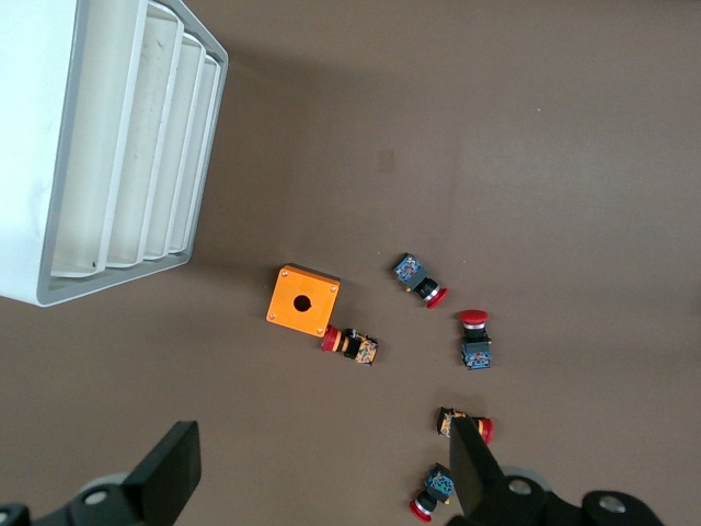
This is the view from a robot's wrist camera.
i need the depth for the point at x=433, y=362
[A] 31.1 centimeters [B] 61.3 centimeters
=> B
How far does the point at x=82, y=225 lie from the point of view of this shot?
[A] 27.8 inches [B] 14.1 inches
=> B
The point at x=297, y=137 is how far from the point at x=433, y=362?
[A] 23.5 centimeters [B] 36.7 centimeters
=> B
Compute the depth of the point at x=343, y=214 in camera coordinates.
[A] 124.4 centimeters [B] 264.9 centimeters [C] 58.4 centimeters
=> C
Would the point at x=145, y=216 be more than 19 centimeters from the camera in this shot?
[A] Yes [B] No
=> A
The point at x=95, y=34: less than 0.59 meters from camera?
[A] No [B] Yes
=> B
